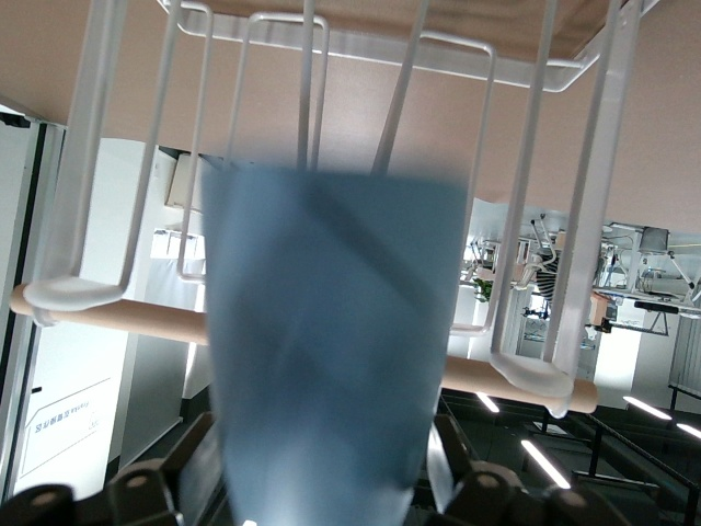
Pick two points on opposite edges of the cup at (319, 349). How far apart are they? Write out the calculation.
Actual size ~ 6.0 cm
Endpoints: (210, 339), (444, 361)
Apparent size = sqrt((444 - 210)**2 + (361 - 339)**2) = 235 px
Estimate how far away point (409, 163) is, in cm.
45.6
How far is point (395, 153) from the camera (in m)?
0.443
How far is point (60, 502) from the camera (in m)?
0.099
